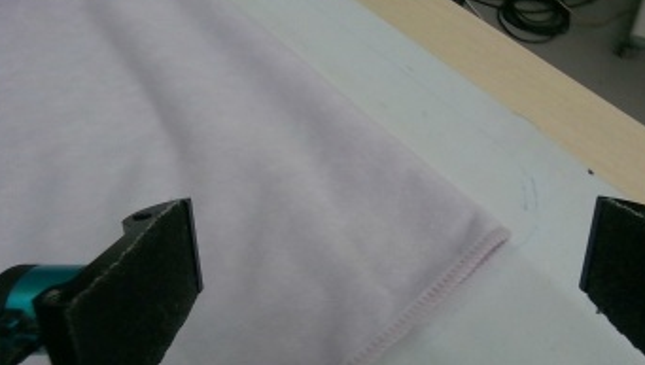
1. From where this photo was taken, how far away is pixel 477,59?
About 28.0cm
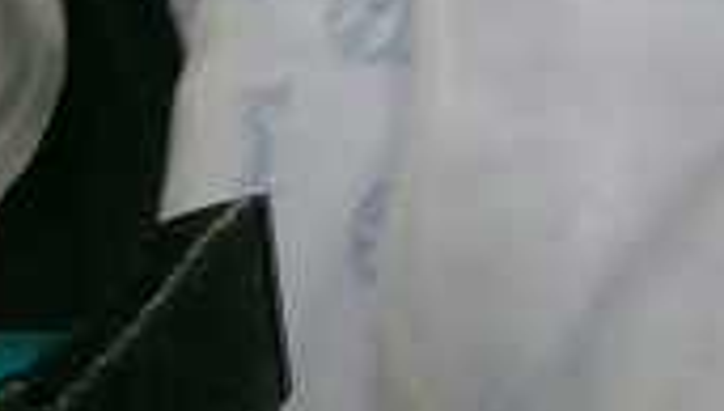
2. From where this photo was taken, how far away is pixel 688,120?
About 15.9cm
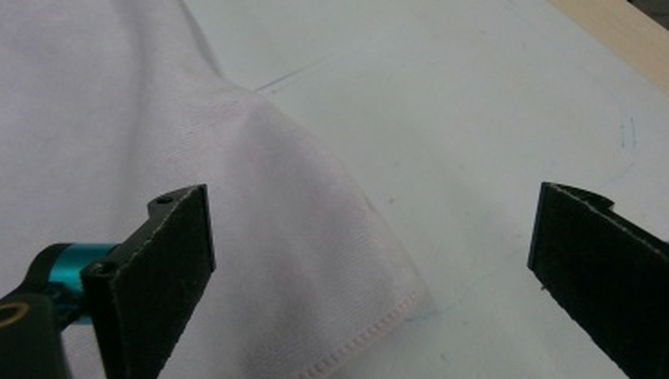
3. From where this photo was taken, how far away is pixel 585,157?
About 18.7cm
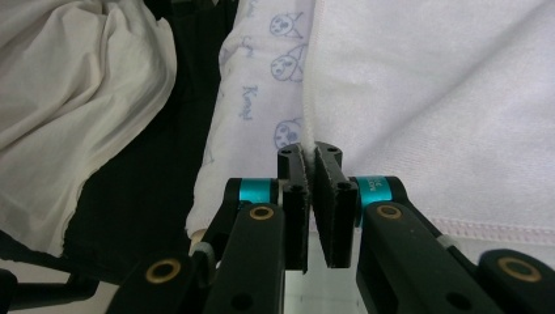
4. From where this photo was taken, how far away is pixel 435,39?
About 17.9cm
